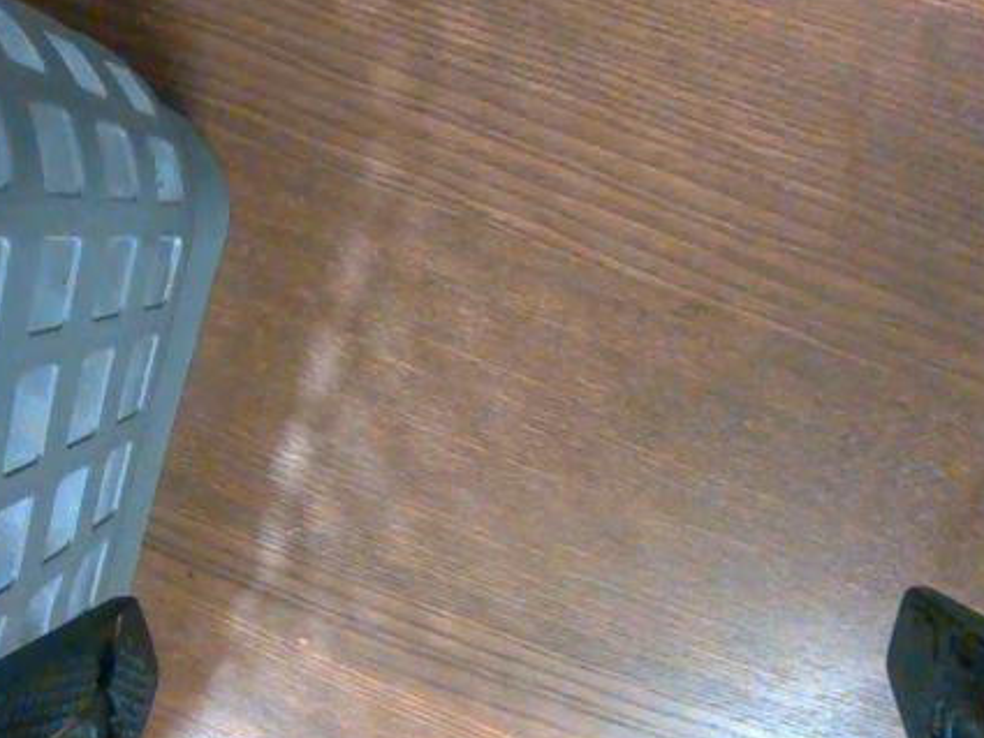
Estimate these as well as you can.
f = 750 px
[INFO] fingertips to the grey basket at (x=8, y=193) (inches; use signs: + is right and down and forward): [-4.2, -1.5, 3.3]
